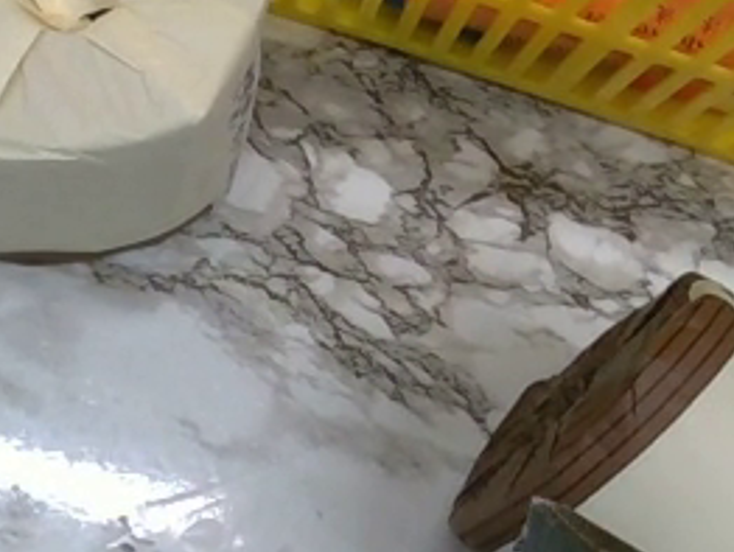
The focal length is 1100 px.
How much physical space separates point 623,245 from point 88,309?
7.88 inches

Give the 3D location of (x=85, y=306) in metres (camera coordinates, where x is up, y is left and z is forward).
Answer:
(-0.011, 0.099, 0.378)

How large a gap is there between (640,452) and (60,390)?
193 millimetres

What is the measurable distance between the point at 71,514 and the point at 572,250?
8.15 inches

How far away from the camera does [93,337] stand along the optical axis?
0.375 metres

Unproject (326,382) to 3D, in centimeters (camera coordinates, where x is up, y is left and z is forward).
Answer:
(-3.8, 1.5, 38.7)

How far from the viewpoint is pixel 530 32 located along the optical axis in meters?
0.383

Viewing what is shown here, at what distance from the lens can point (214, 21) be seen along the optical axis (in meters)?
0.298

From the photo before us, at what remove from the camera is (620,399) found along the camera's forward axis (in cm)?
29.0

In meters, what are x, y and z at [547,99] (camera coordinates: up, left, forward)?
(0.065, -0.067, 0.429)

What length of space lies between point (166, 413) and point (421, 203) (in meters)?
0.123

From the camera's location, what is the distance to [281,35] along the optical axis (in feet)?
1.390

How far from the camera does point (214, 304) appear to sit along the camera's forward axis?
388mm

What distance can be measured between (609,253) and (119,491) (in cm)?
20.2

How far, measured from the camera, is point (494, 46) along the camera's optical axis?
396mm

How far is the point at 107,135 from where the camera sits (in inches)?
11.17

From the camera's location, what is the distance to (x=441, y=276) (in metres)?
0.408

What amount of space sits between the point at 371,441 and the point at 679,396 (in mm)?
127
